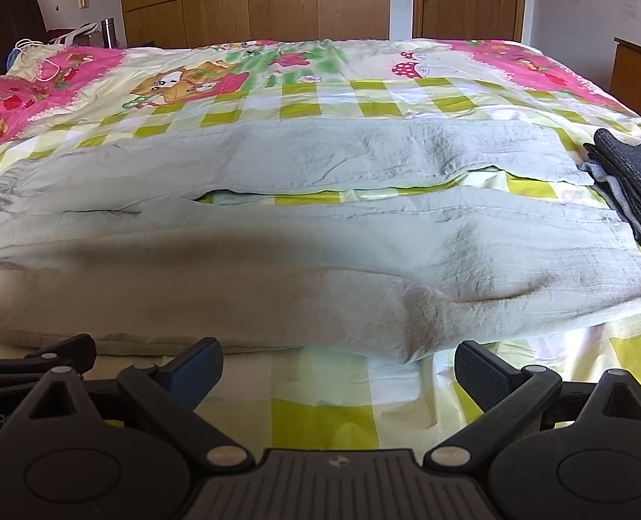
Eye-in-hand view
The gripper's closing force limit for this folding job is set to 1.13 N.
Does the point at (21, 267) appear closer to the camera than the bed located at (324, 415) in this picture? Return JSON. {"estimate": false}
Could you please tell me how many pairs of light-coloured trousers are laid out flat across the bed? There is one pair of light-coloured trousers laid out flat.
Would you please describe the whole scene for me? A pair of pale trousers lies flat on a bed covered with a colourful sheet that has green and white checks and cartoon pictures. Some dark folded fabric sits at the right, and wooden furniture stands in the background. Black gripper parts are visible along the bottom of the view.
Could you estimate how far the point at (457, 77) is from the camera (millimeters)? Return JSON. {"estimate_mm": 614}
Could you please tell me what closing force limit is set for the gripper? The gripper's closing force limit is set to 1.13 N.
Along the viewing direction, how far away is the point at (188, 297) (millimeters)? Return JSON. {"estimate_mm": 221}
